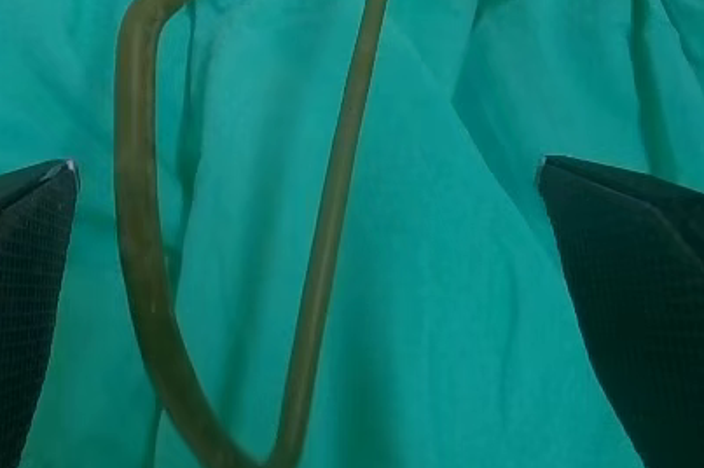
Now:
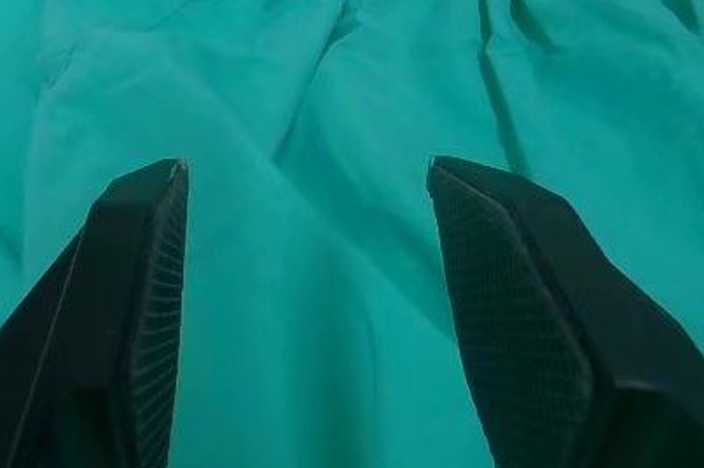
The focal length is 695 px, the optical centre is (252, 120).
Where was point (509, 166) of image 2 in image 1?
[645, 166]
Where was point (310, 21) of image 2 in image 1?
out of view
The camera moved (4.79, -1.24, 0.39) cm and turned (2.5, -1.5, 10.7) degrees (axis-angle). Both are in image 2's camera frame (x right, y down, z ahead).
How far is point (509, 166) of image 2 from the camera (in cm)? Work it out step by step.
In image 1: (645, 166)
Lens distortion: small
Corrected for the turn = (645, 166) rotated by (-2.5, 1.5, -10.7) degrees = (675, 120)
Shift in x = 675 - 509 = 166 px
Pixels from centre = 675 - 252 = 423 px
Depth = (focal length × move right - pixels from centre × move ahead) / shift = (695 × 4.79 - 423 × 0.39) / 166 = (3329.05 - 164.97) / 166 = 3164.08 / 166 = 19.1 cm
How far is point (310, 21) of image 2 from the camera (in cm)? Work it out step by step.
In image 1: out of view, so can't triangulate
Depth by eye ≈ 21.8 cm
